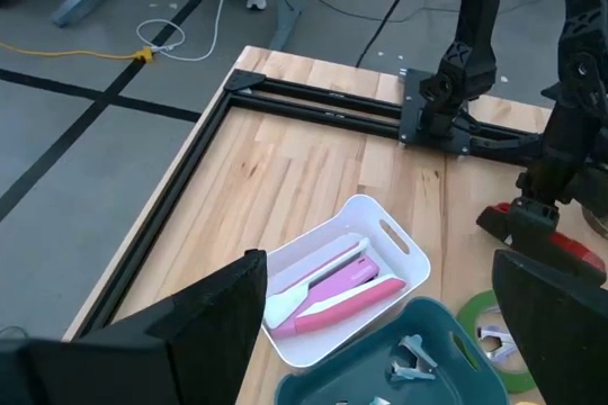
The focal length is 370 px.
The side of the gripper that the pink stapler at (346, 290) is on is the left.
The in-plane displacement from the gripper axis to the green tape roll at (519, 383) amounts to 19cm right and 28cm down.
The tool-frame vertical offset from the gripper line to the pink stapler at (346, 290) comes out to 19cm down.
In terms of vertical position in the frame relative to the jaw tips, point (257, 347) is further down.
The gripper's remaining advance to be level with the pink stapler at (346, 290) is 29cm.
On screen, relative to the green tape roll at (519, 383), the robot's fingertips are higher.
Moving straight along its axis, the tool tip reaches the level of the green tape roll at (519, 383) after 23cm.
